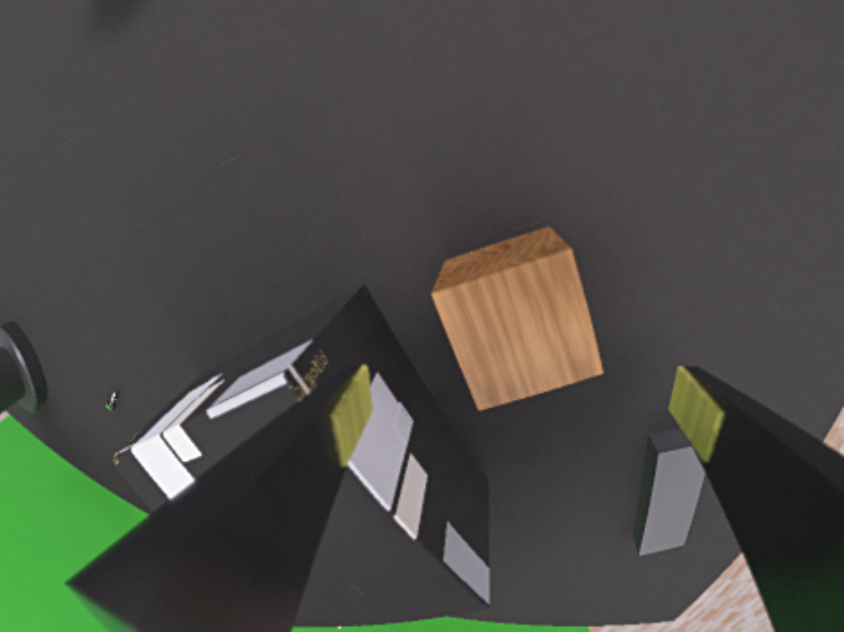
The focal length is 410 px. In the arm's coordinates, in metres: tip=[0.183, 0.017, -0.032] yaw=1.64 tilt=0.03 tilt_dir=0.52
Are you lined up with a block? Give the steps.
Block: pixel (518, 318)
Spot straight below the gripper: (516, 334)
Error right in the image: about 0.000 m
Error up in the image: about 0.006 m
Image right, in the arm's axes = (cos(yaw), sin(yaw)) = (cos(1.64), sin(1.64)) = (-0.069, 0.998)
Image up, in the arm's axes = (-sin(yaw), cos(yaw)) = (-0.998, -0.069)
Move = error right * image right + error up * image up = 0.000 * (-0.069, 0.998) + 0.006 * (-0.998, -0.069) = (-0.006, 0.000) m
Target = tip + move = (0.183, 0.017) + (-0.006, 0.000) = (0.177, 0.017) m
Length of the move = sqrt((-0.006)^2 + 0.000^2) = 0.006 m
Lined up (within 0.02 m)? 0.006 < 0.02, so yes
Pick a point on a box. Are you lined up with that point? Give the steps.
Box: pixel (390, 487)
Spot straight below the gripper: (516, 334)
Error right in the image: about -0.043 m
Error up in the image: about -0.046 m
Image right, in the arm's axes = (cos(yaw), sin(yaw)) = (cos(1.64), sin(1.64)) = (-0.069, 0.998)
Image up, in the arm's axes = (-sin(yaw), cos(yaw)) = (-0.998, -0.069)
Move = error right * image right + error up * image up = -0.043 * (-0.069, 0.998) + (-0.046) * (-0.998, -0.069) = (0.049, -0.040) m
Target = tip + move = (0.183, 0.017) + (0.049, -0.040) = (0.232, -0.023) m
Length of the move = sqrt(0.049^2 + (-0.040)^2) = 0.063 m
Lined up (within 0.02 m)? 0.063 >= 0.02, so no
